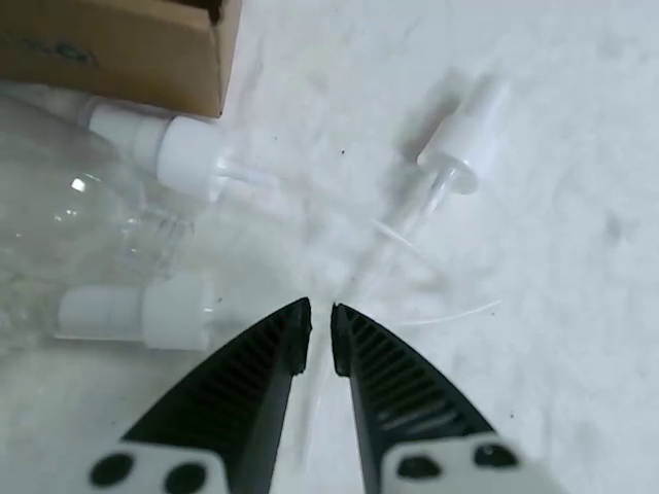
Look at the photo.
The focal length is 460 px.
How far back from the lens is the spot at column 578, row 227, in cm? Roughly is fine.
18 centimetres
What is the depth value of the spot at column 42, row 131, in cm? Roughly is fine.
13 centimetres
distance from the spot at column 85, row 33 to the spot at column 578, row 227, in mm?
170 millimetres
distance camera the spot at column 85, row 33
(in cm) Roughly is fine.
11 centimetres
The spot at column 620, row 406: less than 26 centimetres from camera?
Yes
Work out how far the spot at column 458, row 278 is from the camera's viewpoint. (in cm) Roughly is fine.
17 centimetres
